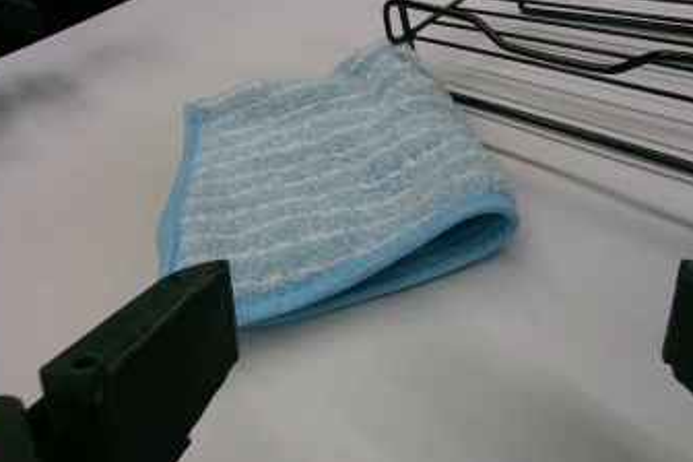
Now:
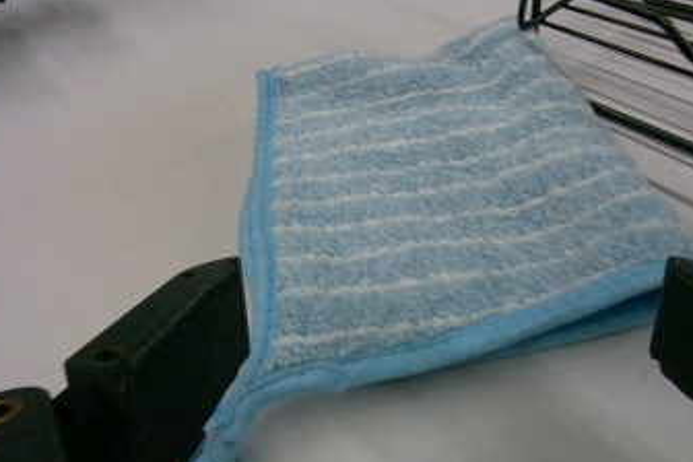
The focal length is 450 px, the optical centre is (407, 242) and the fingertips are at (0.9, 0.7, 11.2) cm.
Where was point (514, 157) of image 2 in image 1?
[379, 143]
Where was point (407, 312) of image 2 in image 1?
[279, 266]
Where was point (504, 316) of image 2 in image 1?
[354, 260]
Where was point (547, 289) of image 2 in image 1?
[389, 235]
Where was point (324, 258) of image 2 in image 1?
[221, 236]
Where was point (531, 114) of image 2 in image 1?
[395, 108]
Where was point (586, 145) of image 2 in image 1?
[435, 125]
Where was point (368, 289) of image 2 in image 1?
[251, 254]
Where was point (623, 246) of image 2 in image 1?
[445, 193]
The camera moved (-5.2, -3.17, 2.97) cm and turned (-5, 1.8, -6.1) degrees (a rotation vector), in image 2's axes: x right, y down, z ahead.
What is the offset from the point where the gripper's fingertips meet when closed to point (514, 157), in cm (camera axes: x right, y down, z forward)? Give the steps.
In image 1: (379, 143)
Lens distortion: small
Corrected for the turn = (379, 143) rotated by (5, -1.8, 6.1) degrees = (377, 97)
Disparity in x = 377 - 514 = -137 px
Pixels from centre = 377 - 407 = -30 px
Depth = (focal length × move right - pixels from centre × move ahead) / disparity = (450 × (-5.2) - (-30) × 2.97) / (-137) = (-2340 - (-89.1)) / (-137) = -2250.9 / (-137) = 16.4 cm
Right of the camera = (x - centre x) × depth / focal length = (514 - 407) × 16.4 / 450 = 3.9 cm
Down from the camera = (y - centre y) × depth / focal length = (157 - 242) × 16.4 / 450 = -3.1 cm
From the fingertips = (right, down, depth) - fingertips = (3.9, -3.1, 16.4) - (0.9, 0.7, 11.2) = (3.0, -3.8, 5.2) cm
Would the fingertips close on that exact spot? no
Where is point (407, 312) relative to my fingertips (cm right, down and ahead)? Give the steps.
In image 1: (279, 266)
Lens distortion: small
Corrected for the turn = (279, 266) rotated by (5, -1.8, 6.1) degrees = (264, 212)
Disparity in x = 264 - 407 = -143 px
Pixels from centre = 264 - 407 = -143 px
Depth = (focal length × move right - pixels from centre × move ahead) / disparity = (450 × (-5.2) - (-143) × 2.97) / (-143) = (-2340 - (-424.71)) / (-143) = -1915.29 / (-143) = 13.4 cm
Right of the camera = (x - centre x) × depth / focal length = (407 - 407) × 13.4 / 450 = 0.0 cm
Down from the camera = (y - centre y) × depth / focal length = (312 - 242) × 13.4 / 450 = 2.1 cm
From the fingertips = (right, down, depth) - fingertips = (0.0, 2.1, 13.4) - (0.9, 0.7, 11.2) = (-0.9, 1.4, 2.2) cm
Would the fingertips close on that exact spot? no
